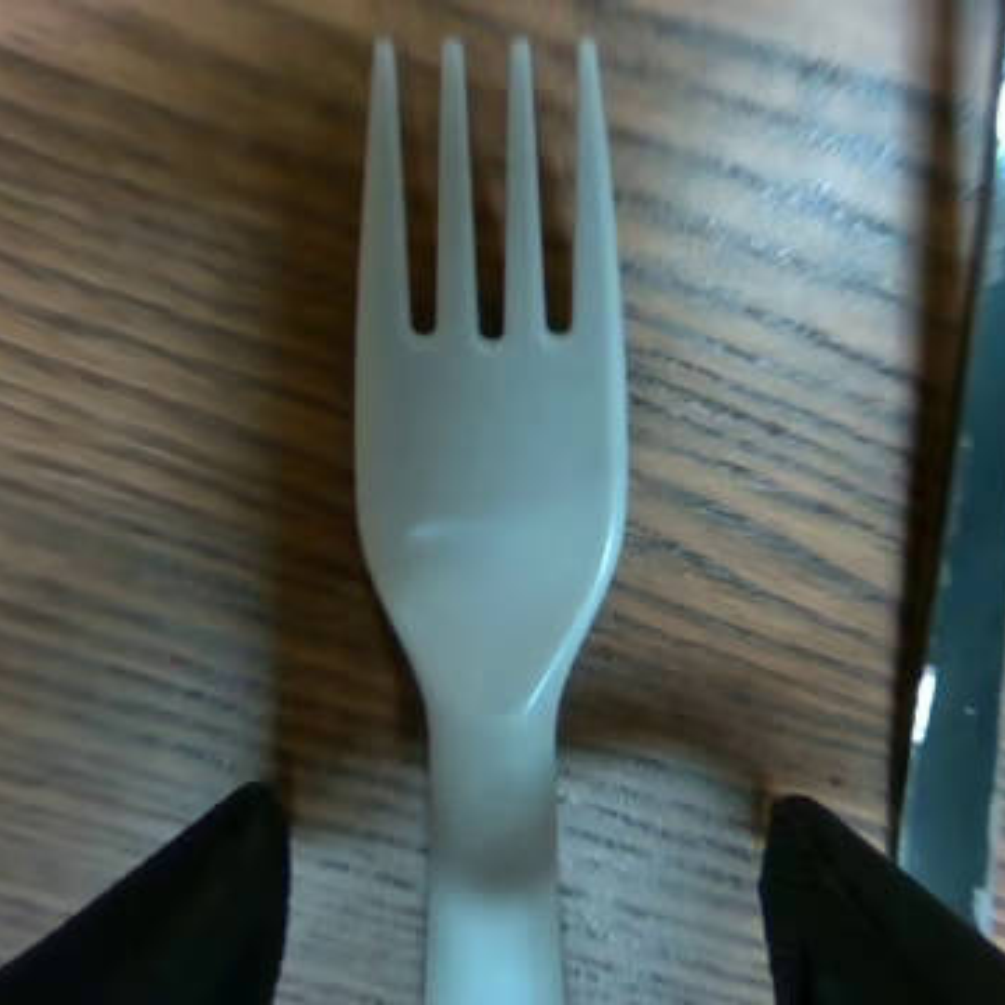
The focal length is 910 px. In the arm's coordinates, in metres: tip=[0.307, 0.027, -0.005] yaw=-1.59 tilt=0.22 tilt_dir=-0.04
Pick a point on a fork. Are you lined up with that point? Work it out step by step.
Fork: pixel (487, 414)
Going straight down, the gripper lands at: (522, 826)
Error right in the image ≈ -0.004 m
Error up in the image ≈ 0.043 m
Image right, in the arm's axes = (cos(yaw), sin(yaw)) = (cos(-1.59), sin(-1.59)) = (-0.019, -1.000)
Image up, in the arm's axes = (-sin(yaw), cos(yaw)) = (1.000, -0.019)
Move = error right · image right + error up · image up = -0.004 · (-0.019, -1.000) + 0.043 · (1.000, -0.019) = (0.043, 0.003) m
Goal = tip + move = (0.307, 0.027) + (0.043, 0.003) = (0.350, 0.030) m
Distance to move = √(0.043² + 0.003²) = 0.043 m
Lined up (within 0.02 m)? 0.043 ≥ 0.02, so no
